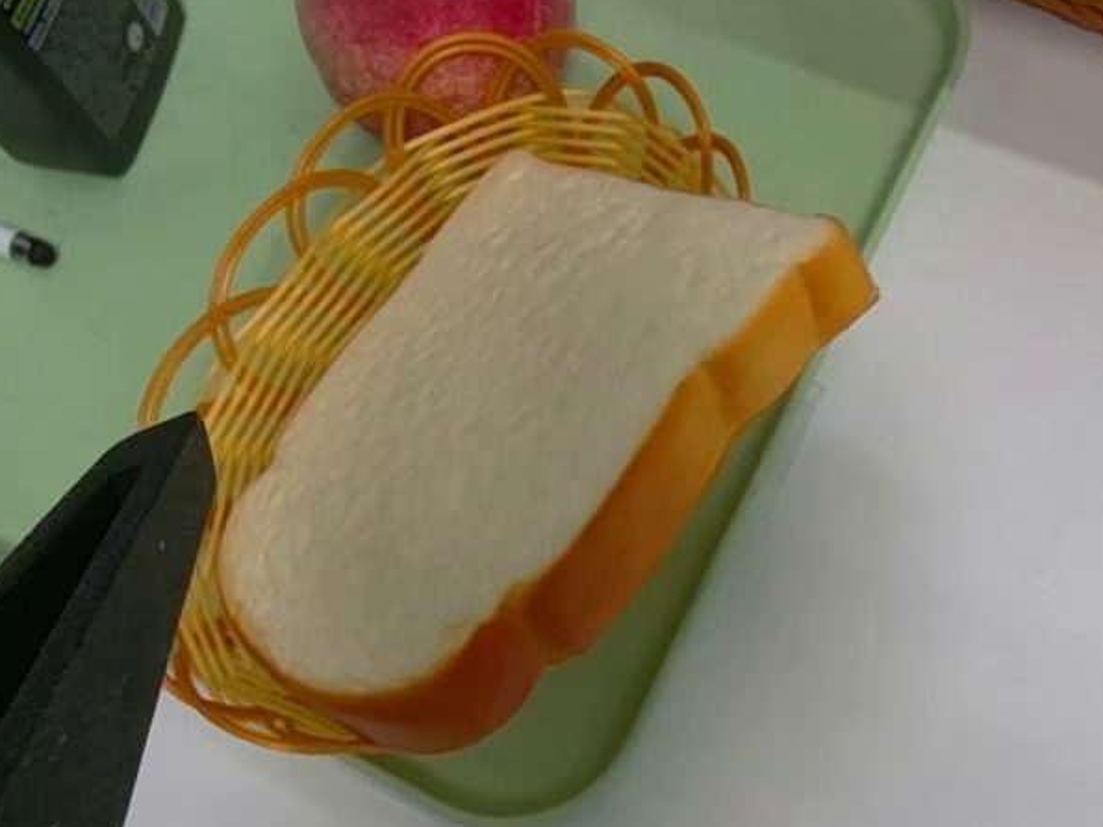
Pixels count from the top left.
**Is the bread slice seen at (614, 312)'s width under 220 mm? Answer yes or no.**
yes

